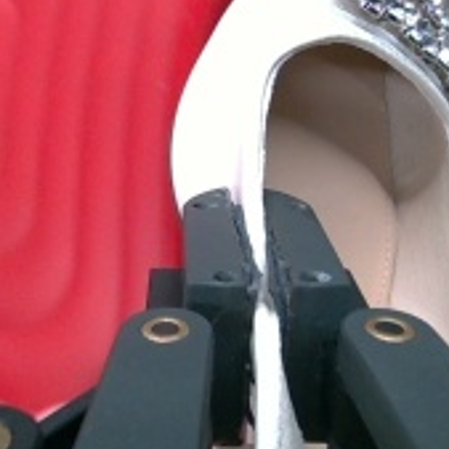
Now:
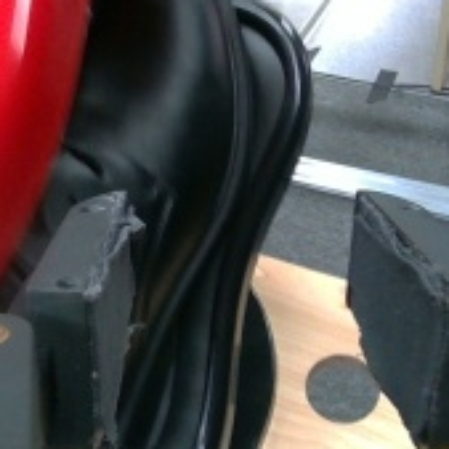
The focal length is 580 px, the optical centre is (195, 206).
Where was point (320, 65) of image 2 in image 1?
hidden
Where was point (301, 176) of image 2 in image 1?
hidden
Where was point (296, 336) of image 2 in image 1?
hidden
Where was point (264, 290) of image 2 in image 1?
hidden
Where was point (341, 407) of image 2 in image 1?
hidden
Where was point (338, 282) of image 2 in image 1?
hidden
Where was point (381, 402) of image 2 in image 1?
hidden
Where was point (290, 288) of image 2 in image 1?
hidden
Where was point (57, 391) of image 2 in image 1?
on the gripper
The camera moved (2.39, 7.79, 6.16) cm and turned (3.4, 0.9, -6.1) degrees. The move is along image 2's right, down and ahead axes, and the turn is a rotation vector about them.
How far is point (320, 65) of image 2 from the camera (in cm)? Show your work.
Same point in image 1: hidden, so can't triangulate
Estimated depth ≈ 167.9 cm
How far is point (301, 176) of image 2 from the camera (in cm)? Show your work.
Same point in image 1: hidden, so can't triangulate
Estimated depth ≈ 140.4 cm
